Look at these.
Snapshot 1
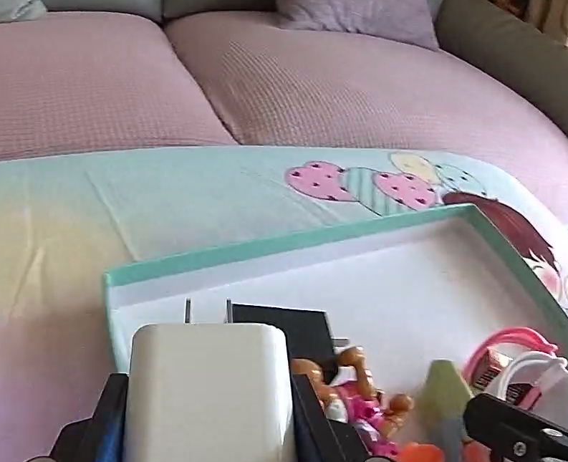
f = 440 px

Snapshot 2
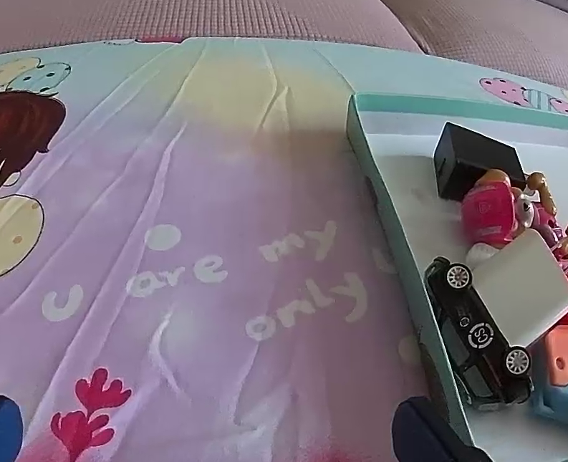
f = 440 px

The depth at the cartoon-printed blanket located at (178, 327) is 0.19 m.
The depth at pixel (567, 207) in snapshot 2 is 0.27 m.
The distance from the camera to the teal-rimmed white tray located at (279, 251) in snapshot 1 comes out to 0.27 m.
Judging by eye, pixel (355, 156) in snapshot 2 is 0.28 m from the camera.
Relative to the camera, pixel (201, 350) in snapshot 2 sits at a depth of 0.18 m.
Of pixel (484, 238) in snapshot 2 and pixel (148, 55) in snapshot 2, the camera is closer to pixel (484, 238) in snapshot 2.
